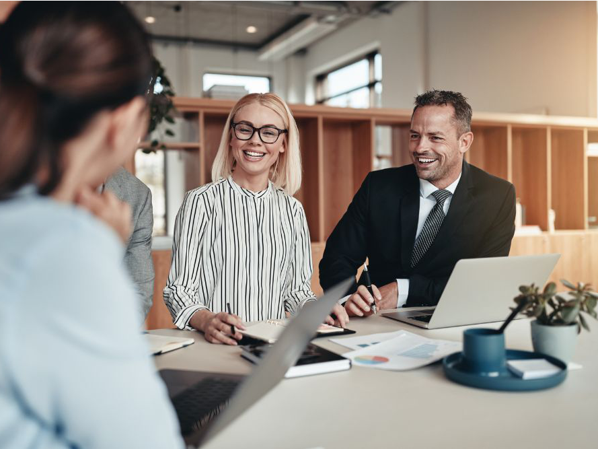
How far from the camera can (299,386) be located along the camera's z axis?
1096 millimetres

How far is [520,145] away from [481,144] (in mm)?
442

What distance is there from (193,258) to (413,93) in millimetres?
6485

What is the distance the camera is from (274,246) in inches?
81.5

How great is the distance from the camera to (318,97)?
10.5 metres

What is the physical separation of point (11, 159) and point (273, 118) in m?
1.60

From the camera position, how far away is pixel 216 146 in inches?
185

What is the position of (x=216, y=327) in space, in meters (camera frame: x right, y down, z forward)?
(-0.22, 0.27, 1.46)

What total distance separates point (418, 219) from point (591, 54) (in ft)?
13.6

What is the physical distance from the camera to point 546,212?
17.7 feet

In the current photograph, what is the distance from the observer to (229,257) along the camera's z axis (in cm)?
201

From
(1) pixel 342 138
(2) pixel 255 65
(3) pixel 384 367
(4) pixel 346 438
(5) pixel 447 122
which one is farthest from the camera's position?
(2) pixel 255 65

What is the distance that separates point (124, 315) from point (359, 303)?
4.18 feet

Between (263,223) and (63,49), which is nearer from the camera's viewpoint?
(63,49)

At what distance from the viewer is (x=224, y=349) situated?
1386 mm

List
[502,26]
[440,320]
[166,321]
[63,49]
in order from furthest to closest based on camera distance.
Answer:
1. [502,26]
2. [166,321]
3. [440,320]
4. [63,49]

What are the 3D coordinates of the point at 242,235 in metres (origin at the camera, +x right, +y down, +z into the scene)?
(-0.21, 0.04, 2.04)

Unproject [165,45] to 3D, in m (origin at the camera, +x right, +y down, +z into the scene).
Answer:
(-2.34, -3.14, 9.68)

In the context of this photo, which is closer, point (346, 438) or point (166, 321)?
point (346, 438)

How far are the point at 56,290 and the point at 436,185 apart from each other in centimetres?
218

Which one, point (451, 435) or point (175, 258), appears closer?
point (451, 435)

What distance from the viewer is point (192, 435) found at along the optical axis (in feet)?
2.71

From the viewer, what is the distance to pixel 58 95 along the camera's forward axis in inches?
20.5
